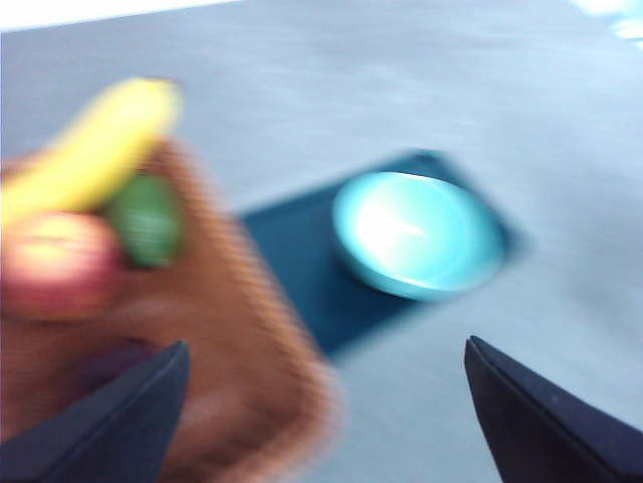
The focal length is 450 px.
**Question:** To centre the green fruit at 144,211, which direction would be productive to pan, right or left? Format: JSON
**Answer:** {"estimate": "left"}

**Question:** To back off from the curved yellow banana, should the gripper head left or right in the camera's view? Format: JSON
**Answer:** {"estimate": "right"}

